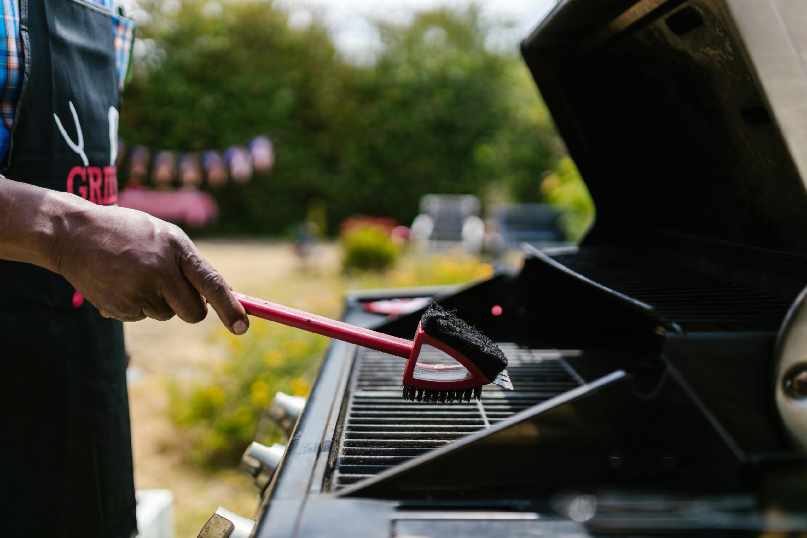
- Measure longest side of the black scrubbing pad. Measure in centimetres. Digits only.
= 9.1
- width of the grill brush? Measure in centimetres. Digits only.
= 9.4
- Find the depth of the black scrubbing pad. Measure in centimetres. Digits only.
= 63.8
- How far back from the lens is the red brush handle? Measure in centimetres. Digits only.
= 68.1
